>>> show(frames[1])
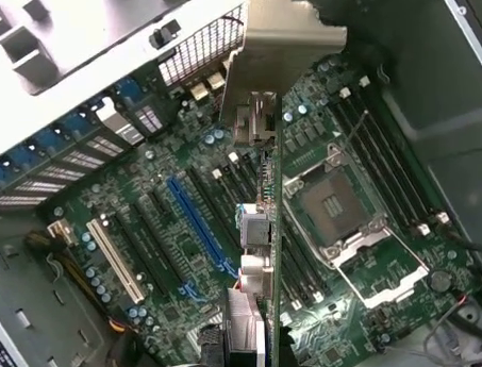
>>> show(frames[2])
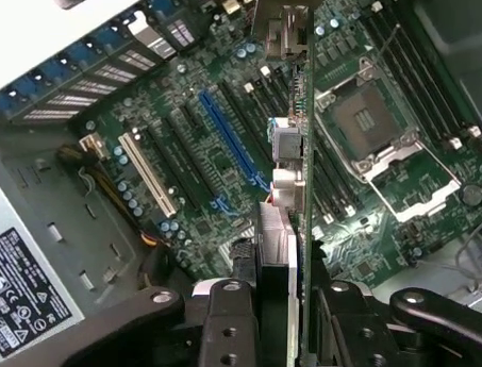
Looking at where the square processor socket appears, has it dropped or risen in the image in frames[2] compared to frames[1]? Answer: risen
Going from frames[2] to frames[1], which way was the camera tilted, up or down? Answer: up
